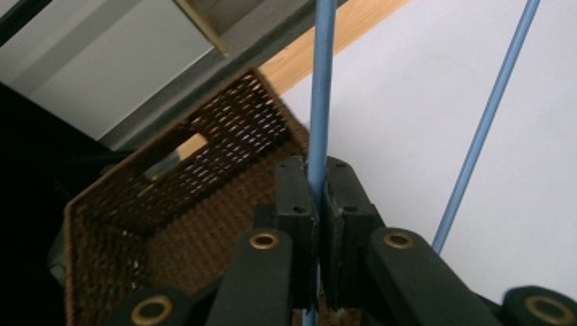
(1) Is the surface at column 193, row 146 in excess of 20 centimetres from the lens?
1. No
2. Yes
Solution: 2.
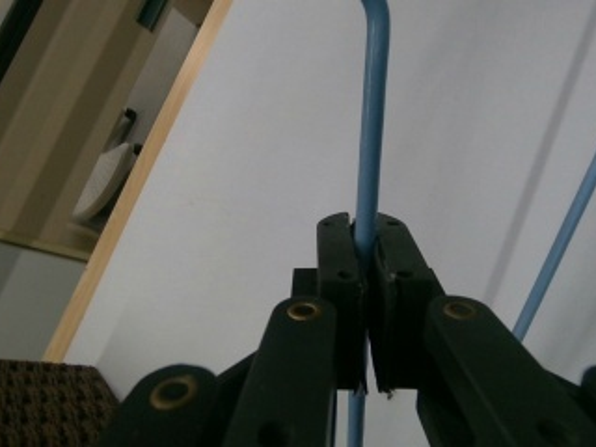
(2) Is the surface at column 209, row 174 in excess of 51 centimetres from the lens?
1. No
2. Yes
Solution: 1.
